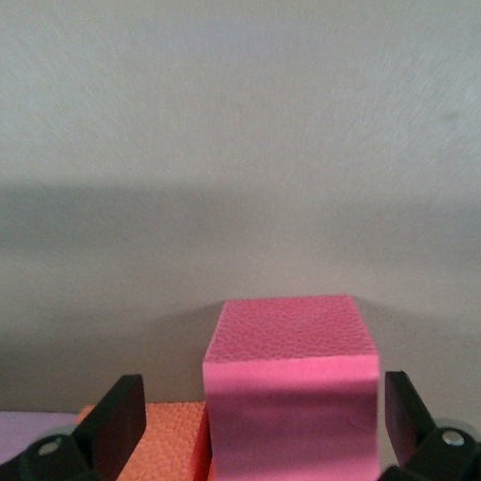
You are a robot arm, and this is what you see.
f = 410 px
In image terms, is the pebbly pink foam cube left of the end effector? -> no
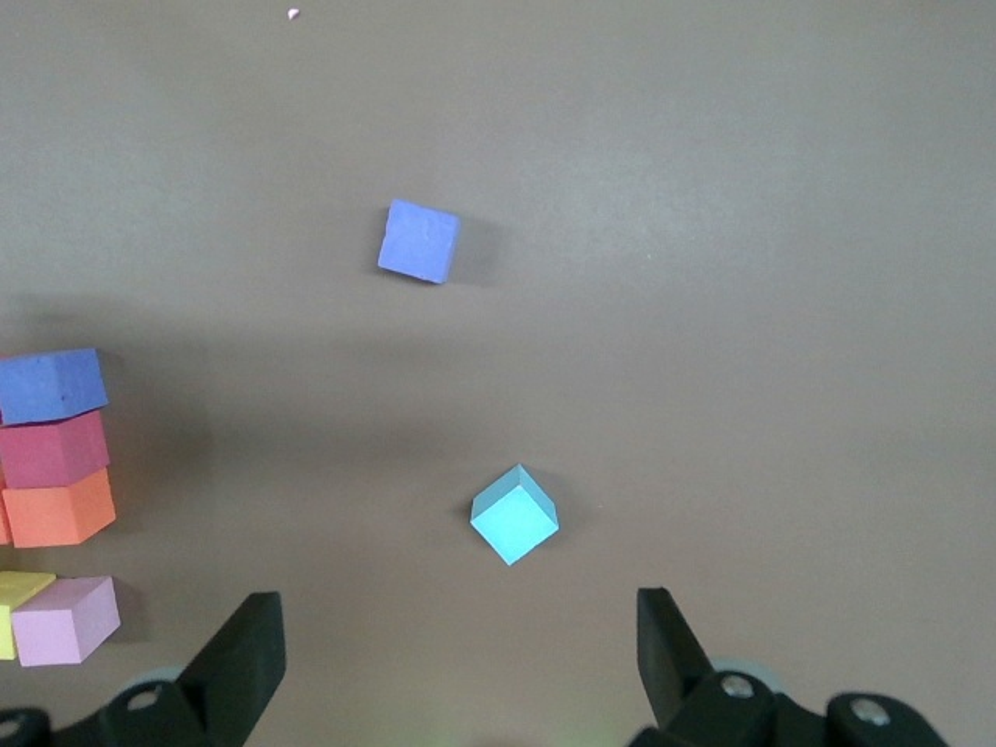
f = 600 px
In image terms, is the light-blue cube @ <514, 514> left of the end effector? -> no
